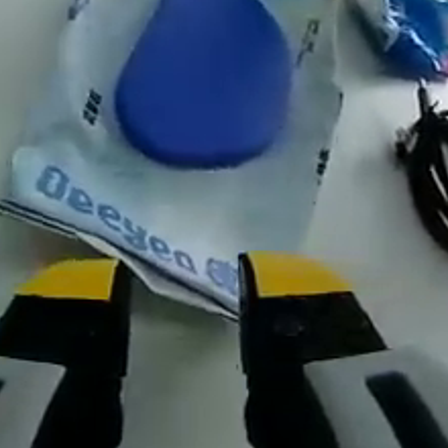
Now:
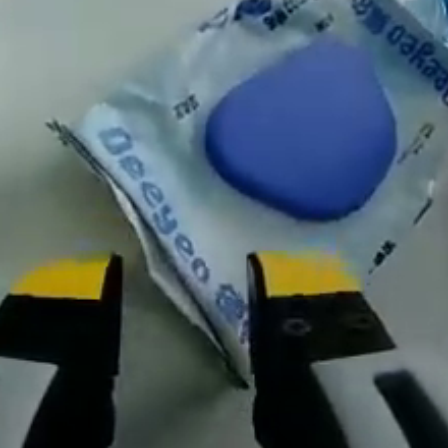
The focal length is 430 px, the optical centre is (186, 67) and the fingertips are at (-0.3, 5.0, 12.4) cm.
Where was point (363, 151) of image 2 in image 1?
[263, 80]
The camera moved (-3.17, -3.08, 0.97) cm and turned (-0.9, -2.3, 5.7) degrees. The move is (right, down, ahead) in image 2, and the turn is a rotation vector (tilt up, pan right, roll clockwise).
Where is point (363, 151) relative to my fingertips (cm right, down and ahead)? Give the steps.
Same point in image 1: (263, 80)
Lens distortion: too large to triangulate
Depth by eye ≈ 17.7 cm
Right of the camera ≈ 7.9 cm
Down from the camera ≈ 3.7 cm
Offset = (right, down, depth) - fingertips = (7.9, 3.7, 17.7) - (-0.3, 5.0, 12.4) = (8.2, -1.3, 5.3) cm
Is that point where the fingertips would close? no
